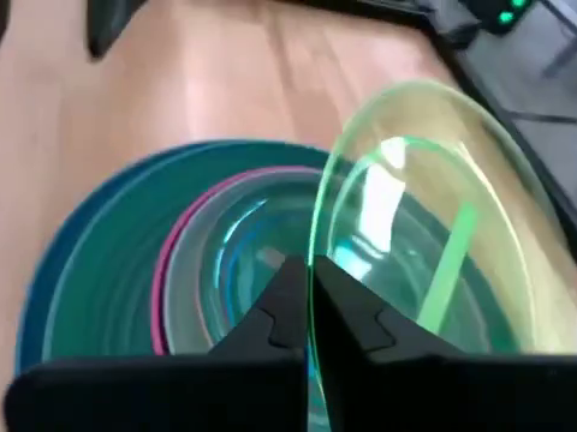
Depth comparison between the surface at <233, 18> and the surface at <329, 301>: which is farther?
the surface at <233, 18>

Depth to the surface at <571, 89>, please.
278 cm

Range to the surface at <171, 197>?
21 cm

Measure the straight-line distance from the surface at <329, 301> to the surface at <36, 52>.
31 cm

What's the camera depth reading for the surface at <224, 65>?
34 cm

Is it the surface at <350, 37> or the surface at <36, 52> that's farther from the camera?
the surface at <350, 37>

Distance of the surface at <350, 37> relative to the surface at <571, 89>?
309 cm

